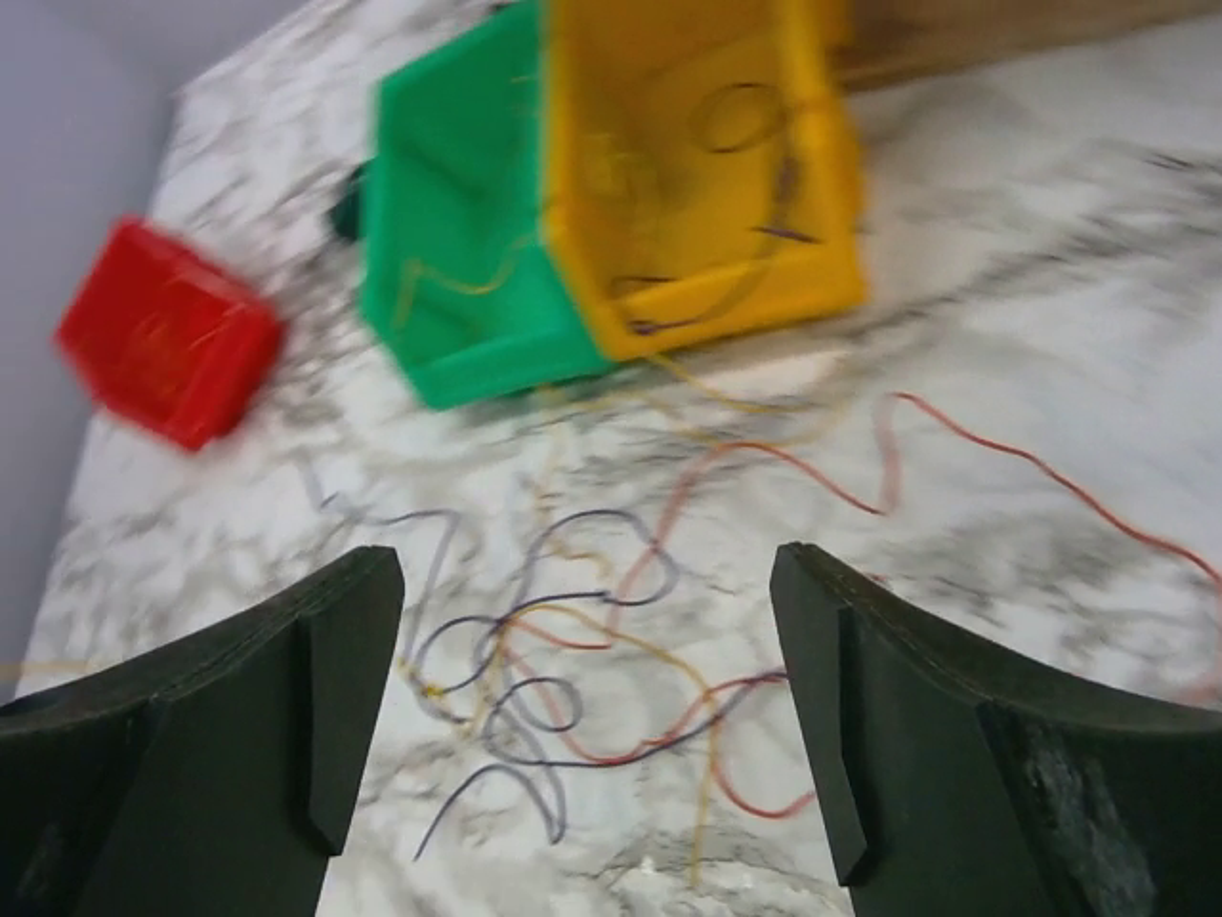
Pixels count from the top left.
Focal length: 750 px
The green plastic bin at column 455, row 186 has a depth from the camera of 44 centimetres.
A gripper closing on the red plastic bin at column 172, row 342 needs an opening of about 12 centimetres.
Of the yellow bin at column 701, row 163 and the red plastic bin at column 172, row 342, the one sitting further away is the red plastic bin.
